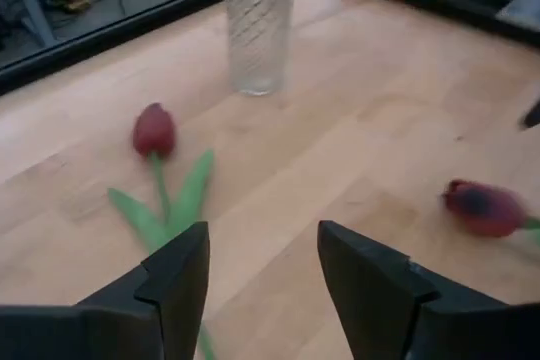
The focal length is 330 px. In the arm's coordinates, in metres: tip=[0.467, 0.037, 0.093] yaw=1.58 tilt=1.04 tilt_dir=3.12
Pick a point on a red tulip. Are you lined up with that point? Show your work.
Red tulip: at (154, 130)
Where the gripper would land, going straight down: (243, 325)
Offset right in the picture ≈ -0.067 m
Offset up in the picture ≈ 0.136 m
Picture right, in the arm's axes = (cos(yaw), sin(yaw)) = (cos(1.58), sin(1.58)) = (-0.009, 1.000)
Picture up, in the arm's axes = (-sin(yaw), cos(yaw)) = (-1.000, -0.009)
Move = offset right × picture right + offset up × picture up = -0.067 × (-0.009, 1.000) + 0.136 × (-1.000, -0.009) = (-0.135, -0.068) m
New position = tip + move = (0.467, 0.037) + (-0.135, -0.068) = (0.332, -0.031) m
Distance to move = √((-0.135)² + (-0.068)²) = 0.151 m
Lined up (within 0.02 m)? 0.151 ≥ 0.02, so no
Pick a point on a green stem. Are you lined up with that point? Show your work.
Green stem: at (156, 164)
Where the gripper would land, going straight down: (243, 325)
Offset right in the picture ≈ -0.066 m
Offset up in the picture ≈ 0.121 m
Picture right, in the arm's axes = (cos(yaw), sin(yaw)) = (cos(1.58), sin(1.58)) = (-0.009, 1.000)
Picture up, in the arm's axes = (-sin(yaw), cos(yaw)) = (-1.000, -0.009)
Move = offset right × picture right + offset up × picture up = -0.066 × (-0.009, 1.000) + 0.121 × (-1.000, -0.009) = (-0.120, -0.067) m
New position = tip + move = (0.467, 0.037) + (-0.120, -0.067) = (0.347, -0.030) m
Distance to move = √((-0.120)² + (-0.067)²) = 0.137 m
Lined up (within 0.02 m)? 0.137 ≥ 0.02, so no
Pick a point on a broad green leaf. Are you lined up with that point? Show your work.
Broad green leaf: at (187, 205)
Where the gripper would land, going straight down: (243, 325)
Offset right in the picture ≈ -0.037 m
Offset up in the picture ≈ 0.074 m
Picture right, in the arm's axes = (cos(yaw), sin(yaw)) = (cos(1.58), sin(1.58)) = (-0.009, 1.000)
Picture up, in the arm's axes = (-sin(yaw), cos(yaw)) = (-1.000, -0.009)
Move = offset right × picture right + offset up × picture up = -0.037 × (-0.009, 1.000) + 0.074 × (-1.000, -0.009) = (-0.074, -0.038) m
New position = tip + move = (0.467, 0.037) + (-0.074, -0.038) = (0.393, -0.001) m
Distance to move = √((-0.074)² + (-0.038)²) = 0.083 m
Lined up (within 0.02 m)? 0.083 ≥ 0.02, so no
